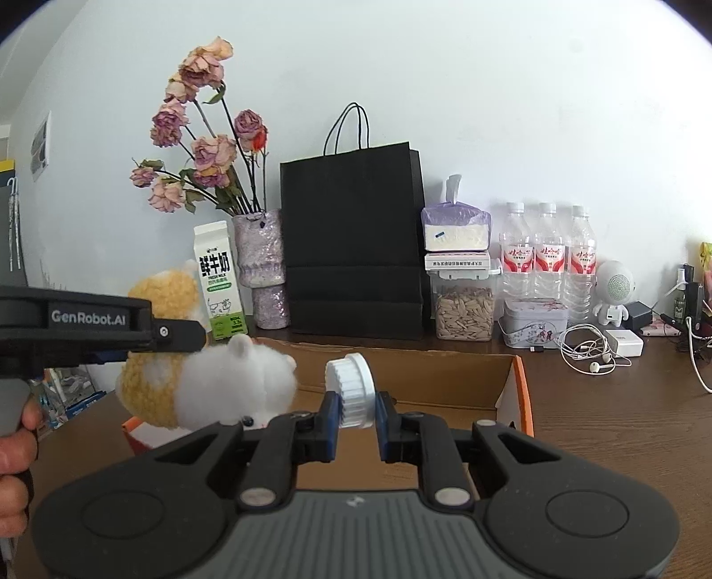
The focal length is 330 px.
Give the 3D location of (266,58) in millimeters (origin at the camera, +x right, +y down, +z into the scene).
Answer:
(-209, -611, 569)

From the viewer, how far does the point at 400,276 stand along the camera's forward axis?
534 millimetres

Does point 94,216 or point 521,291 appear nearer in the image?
point 521,291

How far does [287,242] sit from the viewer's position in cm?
59.7

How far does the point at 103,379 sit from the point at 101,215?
0.870 m

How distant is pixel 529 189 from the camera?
0.512 meters

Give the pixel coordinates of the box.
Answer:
[512,392]

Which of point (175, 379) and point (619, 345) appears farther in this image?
point (619, 345)

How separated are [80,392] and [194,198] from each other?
1.575 metres

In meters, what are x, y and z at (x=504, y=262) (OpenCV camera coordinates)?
(0.254, -0.101, 0.524)

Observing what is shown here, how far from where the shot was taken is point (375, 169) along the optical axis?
496 mm

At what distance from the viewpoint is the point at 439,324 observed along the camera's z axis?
1.763 ft

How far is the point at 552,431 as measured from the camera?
0.955 ft

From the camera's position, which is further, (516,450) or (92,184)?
(92,184)

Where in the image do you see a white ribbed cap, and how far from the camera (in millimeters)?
[354,383], 133 millimeters

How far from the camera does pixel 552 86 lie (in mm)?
419

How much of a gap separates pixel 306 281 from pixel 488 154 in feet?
1.363

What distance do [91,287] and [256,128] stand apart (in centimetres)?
120.6

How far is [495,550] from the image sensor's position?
0.040 m
